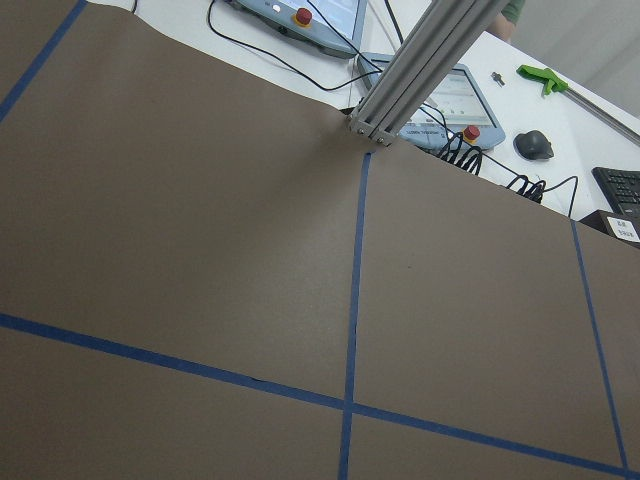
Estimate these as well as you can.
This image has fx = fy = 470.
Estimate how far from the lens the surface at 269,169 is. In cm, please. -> Maybe 55.9 centimetres.
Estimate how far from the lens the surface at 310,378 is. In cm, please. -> Maybe 45.5 centimetres.
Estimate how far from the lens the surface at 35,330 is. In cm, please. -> Maybe 37.4 centimetres.
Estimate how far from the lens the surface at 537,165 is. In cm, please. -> Maybe 103.3 centimetres.
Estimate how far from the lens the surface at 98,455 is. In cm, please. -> Maybe 35.2 centimetres.
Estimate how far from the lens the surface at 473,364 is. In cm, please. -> Maybe 55.1 centimetres.
